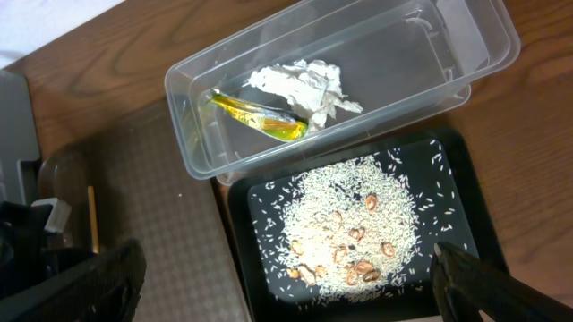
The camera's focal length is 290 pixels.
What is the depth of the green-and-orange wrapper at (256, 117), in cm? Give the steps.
Physical size ≈ 3.2 cm
Endpoints: (253, 128), (261, 105)
Size in pixels = sqrt((261 - 253)^2 + (128 - 105)^2) = 24 px
Distance = focal length * physical size / size in pixels = 290 * 3.2 / 24 = 38.7 cm
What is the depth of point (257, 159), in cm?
31.9
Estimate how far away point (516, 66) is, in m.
0.321
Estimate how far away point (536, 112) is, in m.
0.312
